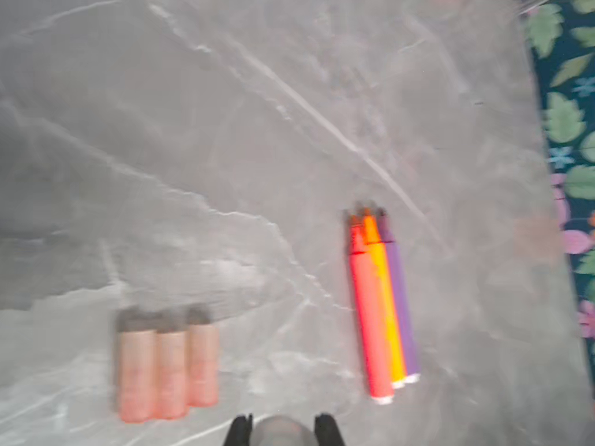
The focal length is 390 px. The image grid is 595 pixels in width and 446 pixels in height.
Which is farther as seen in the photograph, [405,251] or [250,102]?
[405,251]

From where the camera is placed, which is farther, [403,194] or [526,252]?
[526,252]

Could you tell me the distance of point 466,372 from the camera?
1.202 ft

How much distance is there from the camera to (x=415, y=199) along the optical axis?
0.351 metres

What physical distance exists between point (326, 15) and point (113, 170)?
20.9cm

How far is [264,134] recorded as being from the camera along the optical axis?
0.818 feet

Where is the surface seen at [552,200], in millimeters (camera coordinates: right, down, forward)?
(374, -31, 579)

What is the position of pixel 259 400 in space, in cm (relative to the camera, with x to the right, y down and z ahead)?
(-2.2, 9.5, 22.2)

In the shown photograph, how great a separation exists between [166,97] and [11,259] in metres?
0.105

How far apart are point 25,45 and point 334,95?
19.9 centimetres

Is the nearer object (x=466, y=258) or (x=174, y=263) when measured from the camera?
(x=174, y=263)

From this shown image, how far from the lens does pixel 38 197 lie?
0.165 metres

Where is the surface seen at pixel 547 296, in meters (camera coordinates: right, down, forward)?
(0.330, 0.090, 0.520)

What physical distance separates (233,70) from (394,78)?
0.578ft

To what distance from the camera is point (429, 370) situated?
12.97 inches

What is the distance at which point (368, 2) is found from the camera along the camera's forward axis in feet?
1.133

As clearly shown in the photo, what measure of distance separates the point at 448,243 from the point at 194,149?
10.42 inches

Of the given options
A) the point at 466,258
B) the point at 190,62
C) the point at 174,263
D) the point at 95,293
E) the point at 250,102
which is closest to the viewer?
the point at 95,293

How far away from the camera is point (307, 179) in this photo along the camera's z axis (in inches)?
10.58

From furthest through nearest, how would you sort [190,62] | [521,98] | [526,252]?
[521,98] → [526,252] → [190,62]

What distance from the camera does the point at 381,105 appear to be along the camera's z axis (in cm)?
33.6

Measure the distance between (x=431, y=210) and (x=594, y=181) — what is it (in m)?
0.416

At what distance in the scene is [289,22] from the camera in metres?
0.278
